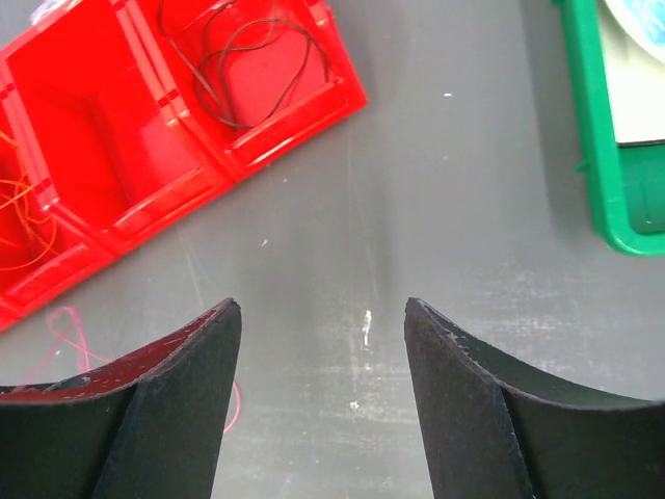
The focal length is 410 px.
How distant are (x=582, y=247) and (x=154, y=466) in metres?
0.301

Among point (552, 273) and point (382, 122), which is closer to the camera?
point (552, 273)

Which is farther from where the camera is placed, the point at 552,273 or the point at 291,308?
the point at 291,308

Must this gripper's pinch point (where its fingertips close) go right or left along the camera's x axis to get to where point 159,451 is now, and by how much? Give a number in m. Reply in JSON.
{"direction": "left", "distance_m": 0.029}

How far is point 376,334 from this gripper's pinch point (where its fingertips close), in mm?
178

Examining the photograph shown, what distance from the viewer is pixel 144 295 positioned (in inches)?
14.57

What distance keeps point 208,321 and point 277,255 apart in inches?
8.98

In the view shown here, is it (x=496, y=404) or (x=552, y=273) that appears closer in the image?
(x=496, y=404)

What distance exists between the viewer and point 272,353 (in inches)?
13.26

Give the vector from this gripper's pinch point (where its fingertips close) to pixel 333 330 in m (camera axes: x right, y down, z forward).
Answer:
(0.004, 0.041, 0.177)

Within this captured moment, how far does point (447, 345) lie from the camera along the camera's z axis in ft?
0.322

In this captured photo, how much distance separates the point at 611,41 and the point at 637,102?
4.5 cm

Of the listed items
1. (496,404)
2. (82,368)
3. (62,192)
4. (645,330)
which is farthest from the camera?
(82,368)

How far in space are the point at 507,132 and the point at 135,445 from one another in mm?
312

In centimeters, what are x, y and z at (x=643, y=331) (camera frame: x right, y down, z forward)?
(21.1, 5.3, 27.3)

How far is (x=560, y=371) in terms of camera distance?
0.284 meters

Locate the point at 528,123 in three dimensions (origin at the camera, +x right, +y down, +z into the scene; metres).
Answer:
(0.145, -0.096, 0.300)

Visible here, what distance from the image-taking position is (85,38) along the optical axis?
13.38 inches

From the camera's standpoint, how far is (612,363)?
276 millimetres

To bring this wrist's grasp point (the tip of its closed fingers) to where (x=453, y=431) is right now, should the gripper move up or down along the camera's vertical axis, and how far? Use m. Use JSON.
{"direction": "down", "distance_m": 0.021}

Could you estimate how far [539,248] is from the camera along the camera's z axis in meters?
0.292

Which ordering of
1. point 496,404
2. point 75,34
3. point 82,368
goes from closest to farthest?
point 496,404 → point 75,34 → point 82,368

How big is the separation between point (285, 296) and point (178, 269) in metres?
0.104

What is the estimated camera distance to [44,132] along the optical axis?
12.62 inches

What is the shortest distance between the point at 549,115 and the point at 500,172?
0.174 ft

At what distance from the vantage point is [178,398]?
0.085m

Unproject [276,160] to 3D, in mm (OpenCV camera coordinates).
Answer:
(-47, -78, 346)
